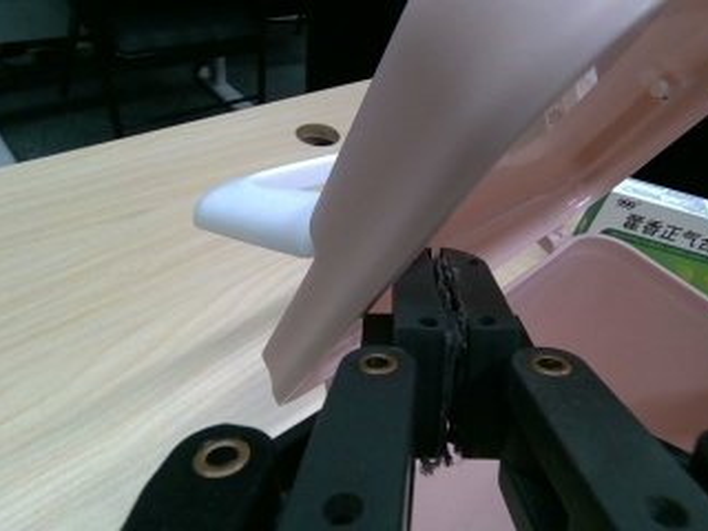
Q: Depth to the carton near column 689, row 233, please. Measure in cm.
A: roughly 36.9 cm
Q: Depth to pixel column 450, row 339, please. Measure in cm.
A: roughly 8.2 cm
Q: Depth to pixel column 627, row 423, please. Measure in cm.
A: roughly 5.7 cm
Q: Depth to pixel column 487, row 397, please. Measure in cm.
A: roughly 8.1 cm
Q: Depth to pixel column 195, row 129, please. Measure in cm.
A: roughly 52.3 cm
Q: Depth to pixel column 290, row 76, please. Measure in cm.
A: roughly 206.0 cm
